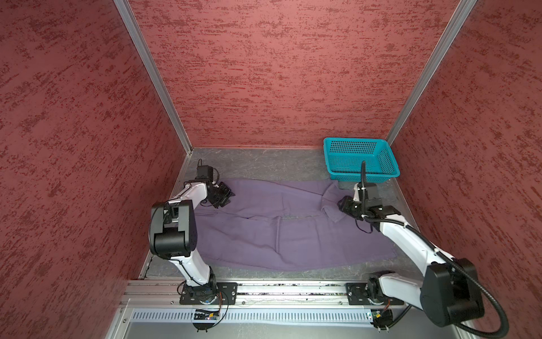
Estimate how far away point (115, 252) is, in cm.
70.8
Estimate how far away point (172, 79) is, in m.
0.94
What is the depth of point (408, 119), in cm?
105.2
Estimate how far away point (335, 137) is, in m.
1.21
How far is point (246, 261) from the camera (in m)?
0.83
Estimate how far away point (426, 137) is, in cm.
92.3
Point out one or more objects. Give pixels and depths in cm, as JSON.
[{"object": "right connector board", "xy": [384, 318], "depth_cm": 71.6}, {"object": "white slotted cable duct", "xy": [136, 315], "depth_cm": 71.5}, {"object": "aluminium front rail", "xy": [138, 293], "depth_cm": 76.4}]
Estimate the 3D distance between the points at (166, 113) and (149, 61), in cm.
24.9
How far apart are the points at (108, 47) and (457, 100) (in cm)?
125.5
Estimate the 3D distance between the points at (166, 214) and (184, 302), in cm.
42.0
